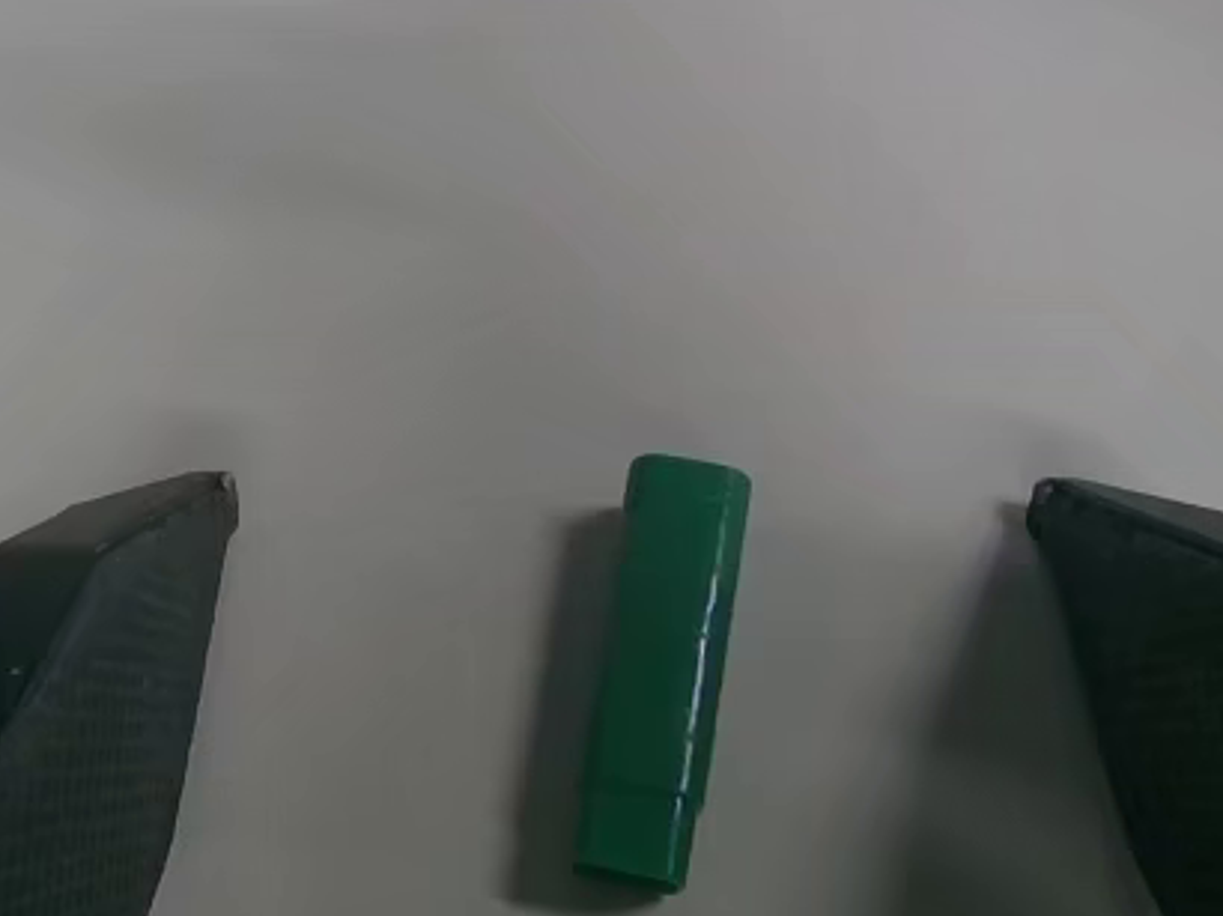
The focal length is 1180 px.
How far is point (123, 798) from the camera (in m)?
0.07
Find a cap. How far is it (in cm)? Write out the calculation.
Pixel: (666, 663)
Opposite edges: (629, 880), (693, 461)
Apparent span = √((693 − 629)² + (880 − 461)²) = 424 px
True span ≈ 3.2 cm
Distance from the camera = focal length × true span / apparent span = 1180 × 3.2 / 424 = 8.9 cm
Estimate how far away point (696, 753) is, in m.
0.09
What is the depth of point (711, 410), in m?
0.11
